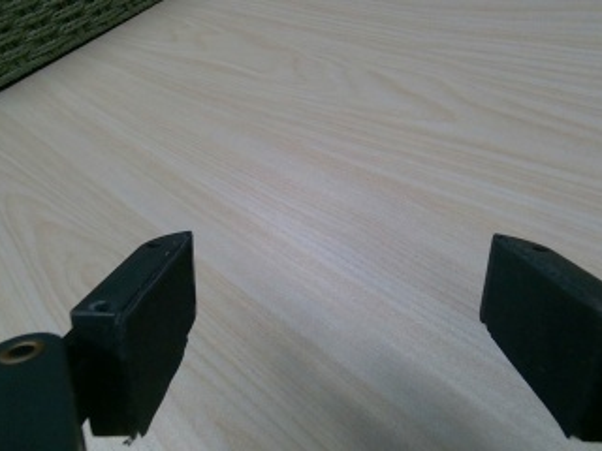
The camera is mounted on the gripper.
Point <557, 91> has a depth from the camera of 20.0cm.
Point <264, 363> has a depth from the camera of 14.2cm.
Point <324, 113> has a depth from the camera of 22.7cm.
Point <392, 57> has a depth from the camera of 24.9cm.
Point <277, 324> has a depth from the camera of 15.1cm.
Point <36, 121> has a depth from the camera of 29.0cm.
